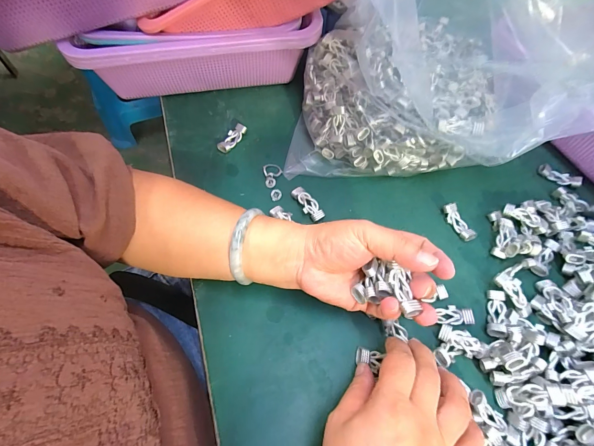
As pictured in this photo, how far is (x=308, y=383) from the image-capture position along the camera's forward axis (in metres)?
0.267

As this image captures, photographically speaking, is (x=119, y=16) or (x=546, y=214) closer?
(x=119, y=16)

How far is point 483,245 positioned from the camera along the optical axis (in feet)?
1.124

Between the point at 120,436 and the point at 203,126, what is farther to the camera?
the point at 203,126

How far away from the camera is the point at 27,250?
174mm

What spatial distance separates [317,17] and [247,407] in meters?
0.415

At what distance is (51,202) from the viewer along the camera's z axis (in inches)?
7.43

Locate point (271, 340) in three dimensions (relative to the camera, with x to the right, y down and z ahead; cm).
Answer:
(-2.4, 10.7, 28.0)

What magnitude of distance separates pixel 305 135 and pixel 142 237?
241 mm

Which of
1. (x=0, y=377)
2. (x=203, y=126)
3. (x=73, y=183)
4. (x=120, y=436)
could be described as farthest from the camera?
(x=203, y=126)

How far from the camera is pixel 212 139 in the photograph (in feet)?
1.248

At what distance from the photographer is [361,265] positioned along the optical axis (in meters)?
0.235

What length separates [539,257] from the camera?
335 millimetres

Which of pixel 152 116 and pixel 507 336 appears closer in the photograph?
pixel 507 336

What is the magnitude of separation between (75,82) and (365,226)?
1800 millimetres

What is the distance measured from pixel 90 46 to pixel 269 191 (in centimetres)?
25.3

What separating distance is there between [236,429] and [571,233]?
395 mm

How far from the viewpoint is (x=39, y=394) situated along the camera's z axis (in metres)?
0.142

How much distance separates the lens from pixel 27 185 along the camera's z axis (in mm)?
177

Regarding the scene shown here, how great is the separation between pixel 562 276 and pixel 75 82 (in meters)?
1.908

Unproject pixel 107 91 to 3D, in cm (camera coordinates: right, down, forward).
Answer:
(-69.9, -48.5, 107.6)

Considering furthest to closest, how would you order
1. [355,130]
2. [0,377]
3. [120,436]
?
[355,130]
[120,436]
[0,377]

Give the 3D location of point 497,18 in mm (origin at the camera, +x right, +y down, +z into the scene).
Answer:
(254, -261, 395)
